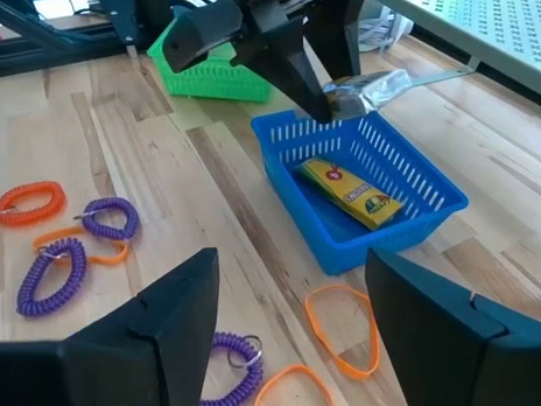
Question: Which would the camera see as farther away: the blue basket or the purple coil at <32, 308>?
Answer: The blue basket.

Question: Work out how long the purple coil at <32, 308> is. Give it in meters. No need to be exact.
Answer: 0.06 m.

